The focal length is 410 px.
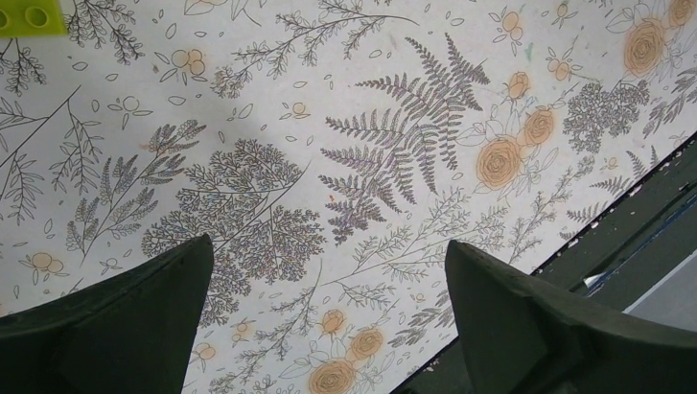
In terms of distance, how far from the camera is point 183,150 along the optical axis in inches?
9.39

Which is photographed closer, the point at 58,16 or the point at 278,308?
the point at 58,16

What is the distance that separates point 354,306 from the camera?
1.034 ft

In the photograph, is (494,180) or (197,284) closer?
(197,284)

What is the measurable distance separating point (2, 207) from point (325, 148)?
18.5cm

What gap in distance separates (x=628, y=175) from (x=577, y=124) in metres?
0.084

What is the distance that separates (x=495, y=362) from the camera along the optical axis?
0.105m

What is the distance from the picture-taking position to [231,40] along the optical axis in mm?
229

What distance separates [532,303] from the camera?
0.088 m

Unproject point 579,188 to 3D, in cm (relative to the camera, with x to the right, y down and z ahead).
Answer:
(19.5, -0.7, 35.2)

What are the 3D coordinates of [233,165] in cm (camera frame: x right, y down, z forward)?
(-7.1, -1.9, 25.1)

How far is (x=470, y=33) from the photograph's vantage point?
0.275 metres

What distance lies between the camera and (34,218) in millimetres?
224

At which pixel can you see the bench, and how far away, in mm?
(386,81), 266 mm

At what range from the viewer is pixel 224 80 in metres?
0.234

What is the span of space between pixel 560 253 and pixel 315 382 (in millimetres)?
240

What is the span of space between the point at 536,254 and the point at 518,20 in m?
0.192
